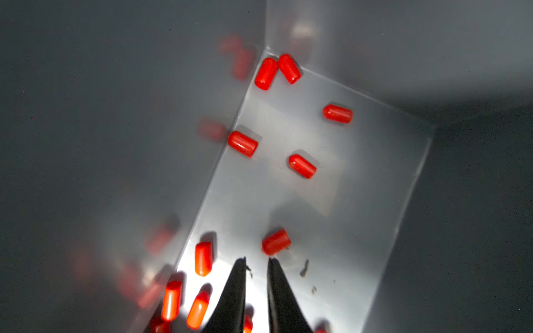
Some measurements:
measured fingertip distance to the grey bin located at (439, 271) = 0.09 m
